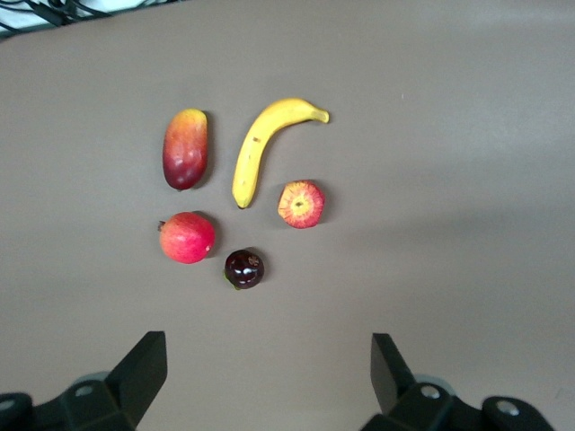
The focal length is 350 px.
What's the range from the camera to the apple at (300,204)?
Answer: 48.4 cm.
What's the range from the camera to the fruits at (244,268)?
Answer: 52.0 cm.
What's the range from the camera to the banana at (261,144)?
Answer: 50.6 cm.
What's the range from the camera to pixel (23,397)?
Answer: 10.1 cm.
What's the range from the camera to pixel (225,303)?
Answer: 58.2 cm.
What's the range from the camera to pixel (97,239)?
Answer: 58.8 cm.
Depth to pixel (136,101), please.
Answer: 55.1 cm.
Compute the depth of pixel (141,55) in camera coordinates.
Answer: 54.0 cm.
